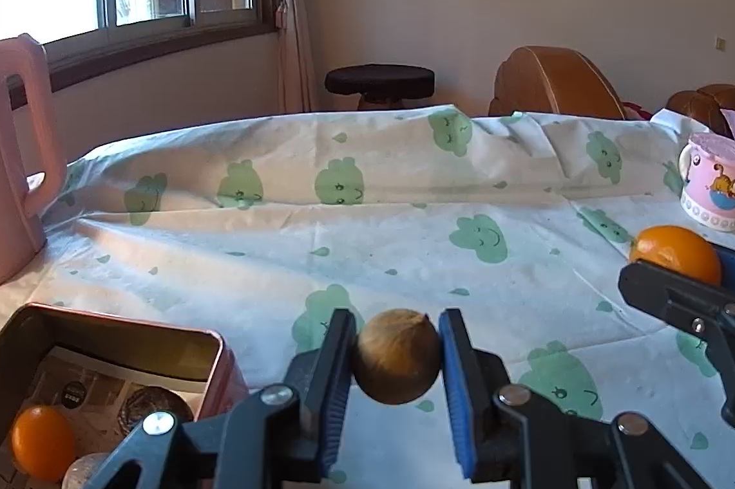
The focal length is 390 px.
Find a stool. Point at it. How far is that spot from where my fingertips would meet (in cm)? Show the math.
Where the fingertips would meet: pixel (395, 324), depth: about 13.1 cm
Stool: pixel (383, 84), depth: about 191.4 cm
Forward = object depth - fingertip depth = 191.4 - 13.1 = 178.3 cm
Right of the fingertips: about -6.2 cm
Down from the fingertips: about -73.0 cm
Distance = sqrt(forward^2 + right^2 + down^2) = sqrt(178.3^2 + (-6.2)^2 + (-73.0)^2) = 192.8 cm
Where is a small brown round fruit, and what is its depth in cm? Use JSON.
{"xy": [398, 354], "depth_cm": 9.9}
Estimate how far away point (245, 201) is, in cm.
32.9
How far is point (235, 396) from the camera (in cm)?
14.6
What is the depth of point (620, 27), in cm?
197.2
